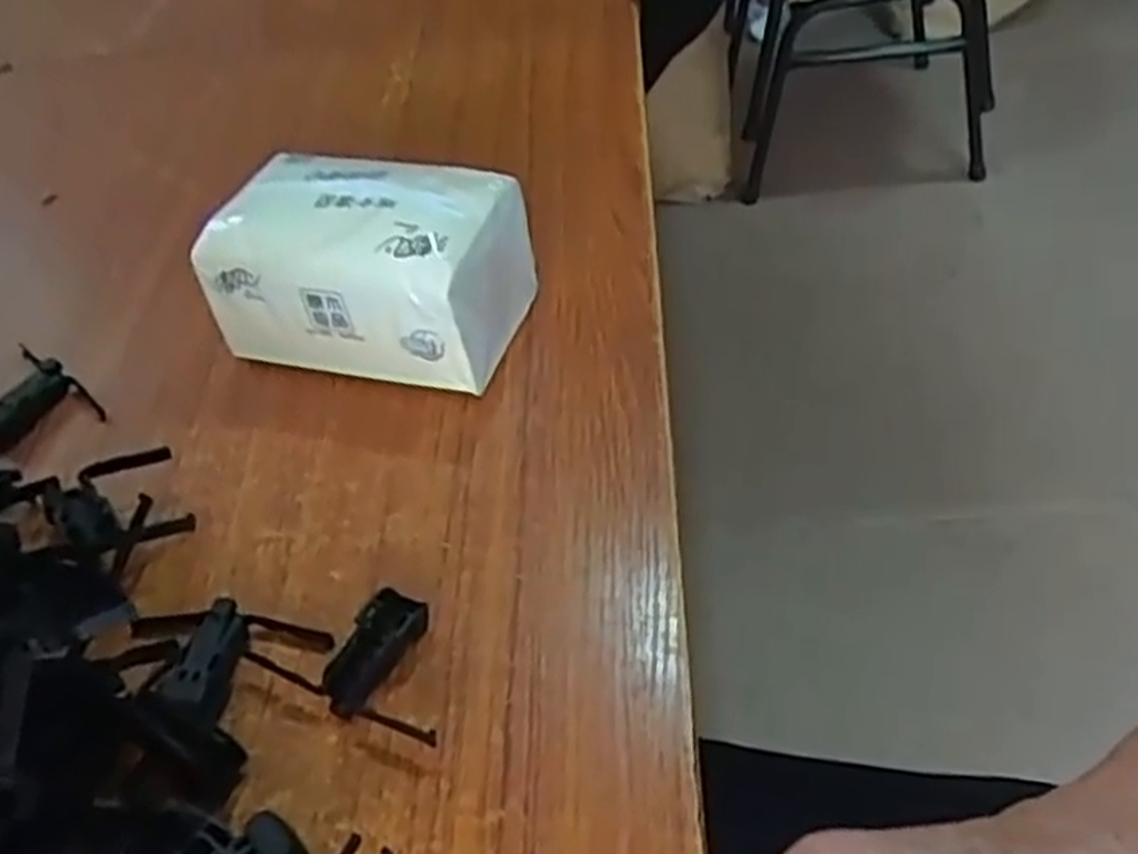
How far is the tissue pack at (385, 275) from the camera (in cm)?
48.8
